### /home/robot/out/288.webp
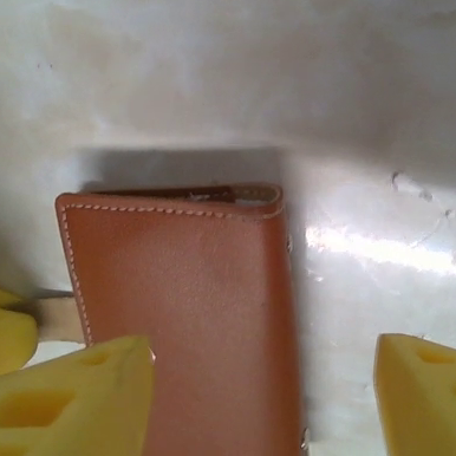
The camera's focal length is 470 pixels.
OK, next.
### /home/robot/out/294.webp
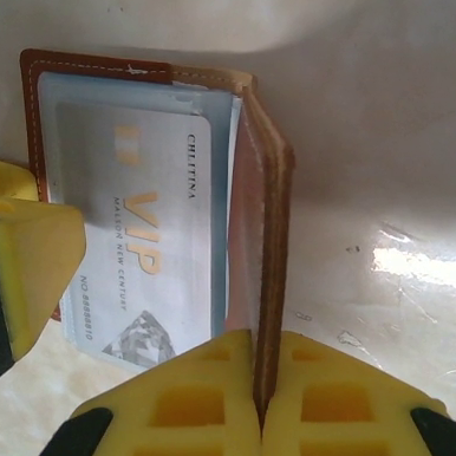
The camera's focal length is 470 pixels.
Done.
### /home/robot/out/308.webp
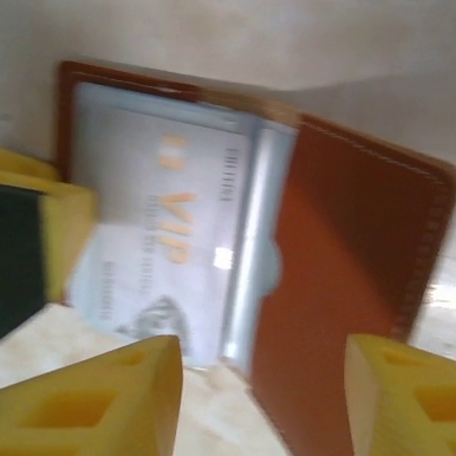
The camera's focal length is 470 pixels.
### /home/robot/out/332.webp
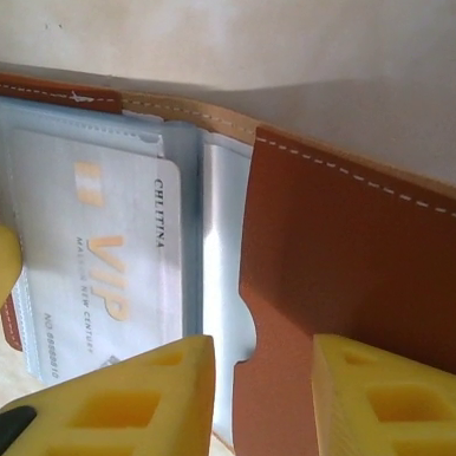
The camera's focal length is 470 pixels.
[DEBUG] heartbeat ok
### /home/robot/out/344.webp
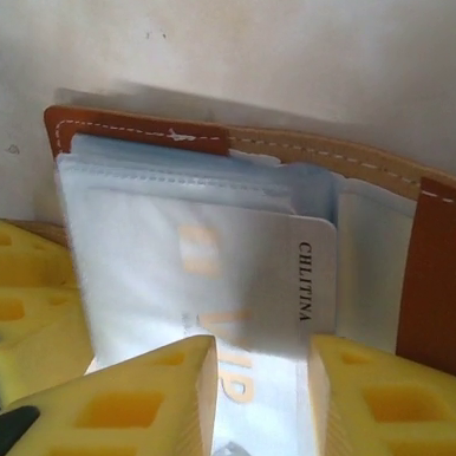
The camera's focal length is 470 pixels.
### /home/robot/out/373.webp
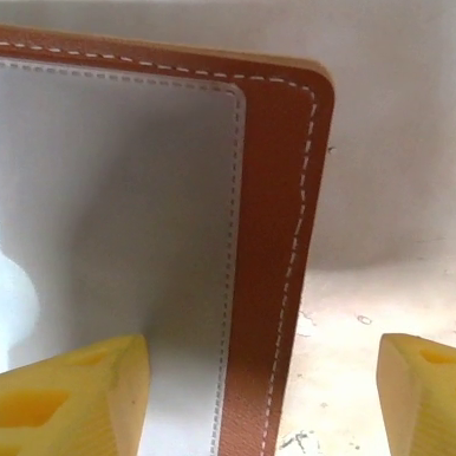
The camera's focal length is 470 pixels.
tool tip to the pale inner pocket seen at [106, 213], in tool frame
3.1 centimetres left, 2.7 centimetres up, 1.1 centimetres forward
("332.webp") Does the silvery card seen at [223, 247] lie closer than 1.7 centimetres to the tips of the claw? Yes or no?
no
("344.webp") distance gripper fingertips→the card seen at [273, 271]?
1.9 centimetres
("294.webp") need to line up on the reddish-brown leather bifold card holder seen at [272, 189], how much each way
0.1 centimetres right, 4.5 centimetres up
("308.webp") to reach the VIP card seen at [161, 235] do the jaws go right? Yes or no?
no
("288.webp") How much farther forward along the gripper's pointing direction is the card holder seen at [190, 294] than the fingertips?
4.3 centimetres
